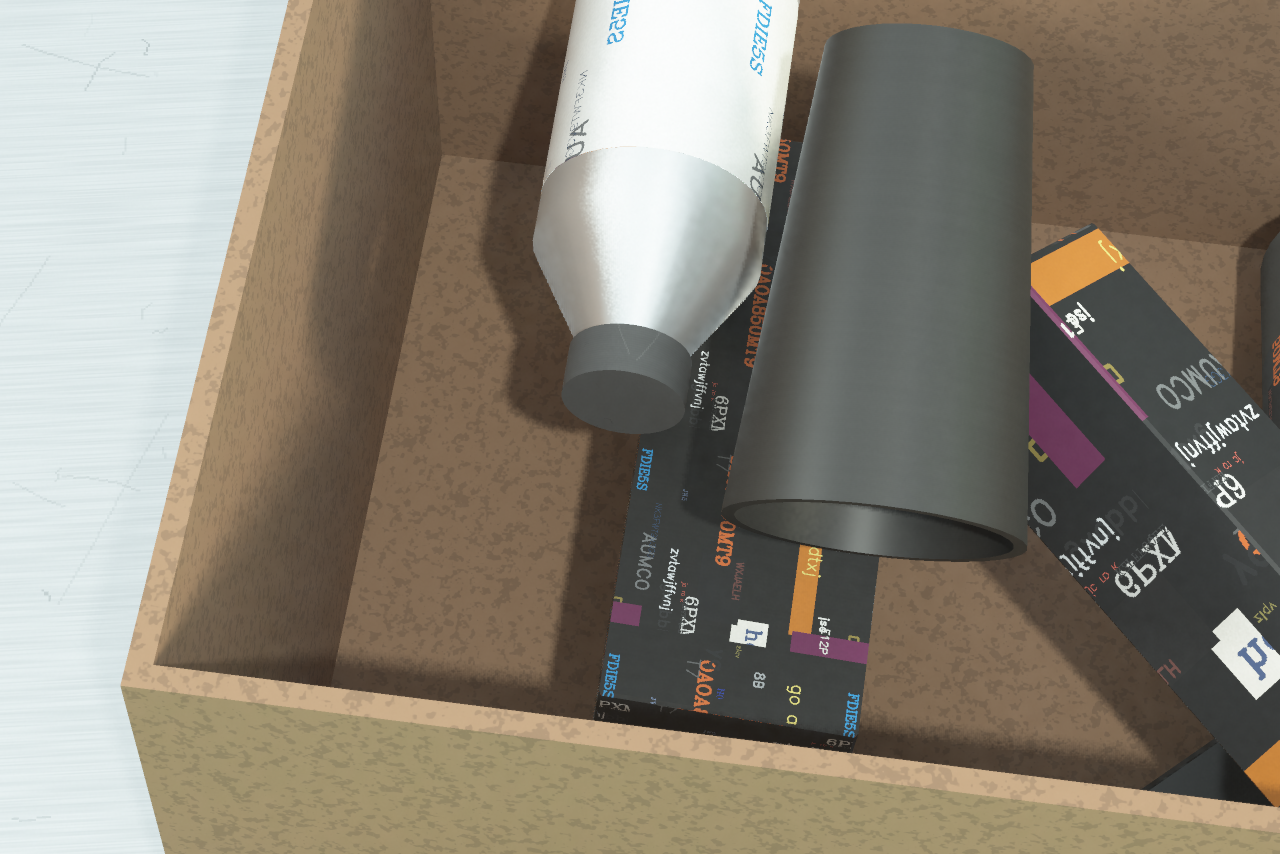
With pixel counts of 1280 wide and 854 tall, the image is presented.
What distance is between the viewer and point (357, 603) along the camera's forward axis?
955 millimetres

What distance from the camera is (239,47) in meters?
1.060

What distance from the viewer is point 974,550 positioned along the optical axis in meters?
0.795

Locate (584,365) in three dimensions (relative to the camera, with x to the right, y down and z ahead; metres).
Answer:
(-0.013, -0.015, 0.827)

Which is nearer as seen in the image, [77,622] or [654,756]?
[654,756]

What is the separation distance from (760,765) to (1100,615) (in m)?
0.285

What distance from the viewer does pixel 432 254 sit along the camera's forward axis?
3.333ft

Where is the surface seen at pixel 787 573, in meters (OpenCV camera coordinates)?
(0.036, 0.036, 0.843)

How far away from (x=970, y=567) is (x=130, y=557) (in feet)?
0.764

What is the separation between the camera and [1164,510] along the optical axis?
0.797m

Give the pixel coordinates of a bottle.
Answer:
[659,191]

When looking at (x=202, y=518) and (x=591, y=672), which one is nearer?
(x=202, y=518)

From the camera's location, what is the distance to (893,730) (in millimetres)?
935

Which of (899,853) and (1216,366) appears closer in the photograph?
(899,853)

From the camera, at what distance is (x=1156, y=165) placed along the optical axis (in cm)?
99.1

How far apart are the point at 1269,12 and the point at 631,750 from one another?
0.340 meters

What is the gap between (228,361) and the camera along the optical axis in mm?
741

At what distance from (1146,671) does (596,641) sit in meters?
0.150
